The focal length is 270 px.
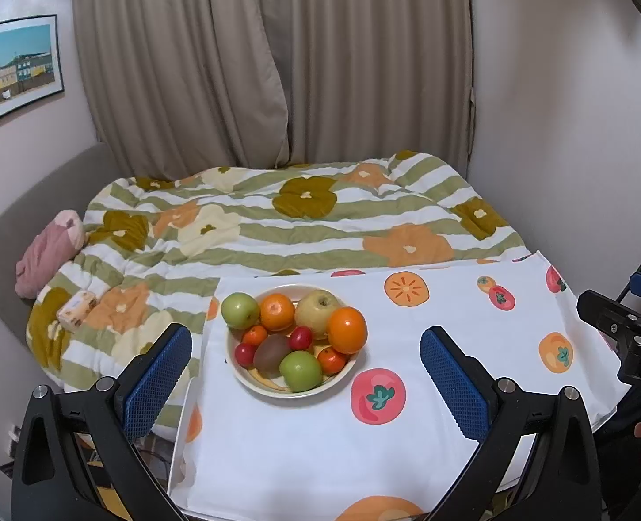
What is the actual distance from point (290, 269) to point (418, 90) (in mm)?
1156

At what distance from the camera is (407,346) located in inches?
15.11

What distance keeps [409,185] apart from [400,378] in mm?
987

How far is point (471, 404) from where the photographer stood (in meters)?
0.066

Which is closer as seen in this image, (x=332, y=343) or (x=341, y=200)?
(x=332, y=343)

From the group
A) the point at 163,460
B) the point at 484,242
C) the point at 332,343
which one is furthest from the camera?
the point at 484,242

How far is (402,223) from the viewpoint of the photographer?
2.979ft

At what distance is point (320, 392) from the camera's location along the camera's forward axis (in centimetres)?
33.9

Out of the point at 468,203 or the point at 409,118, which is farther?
the point at 409,118

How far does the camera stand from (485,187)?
4.103 ft

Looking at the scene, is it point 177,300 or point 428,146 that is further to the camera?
point 428,146

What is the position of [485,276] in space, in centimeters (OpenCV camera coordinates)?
(33.4, 3.5, 47.9)

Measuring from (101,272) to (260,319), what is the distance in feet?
2.482

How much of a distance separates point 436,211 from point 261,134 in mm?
846

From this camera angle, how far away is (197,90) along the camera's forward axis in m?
1.033

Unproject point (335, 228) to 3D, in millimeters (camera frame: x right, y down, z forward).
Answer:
(52, -108, 926)

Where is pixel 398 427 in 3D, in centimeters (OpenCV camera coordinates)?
(10.1, 21.4, 29.0)

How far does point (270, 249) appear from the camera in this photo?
87.8 cm

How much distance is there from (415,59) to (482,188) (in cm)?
77.6

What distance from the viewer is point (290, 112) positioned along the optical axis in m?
1.162

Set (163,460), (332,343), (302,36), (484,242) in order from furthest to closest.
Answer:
(302,36) > (484,242) > (163,460) > (332,343)

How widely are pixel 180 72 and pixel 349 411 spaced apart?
148.1 centimetres

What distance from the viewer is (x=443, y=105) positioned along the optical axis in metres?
1.199
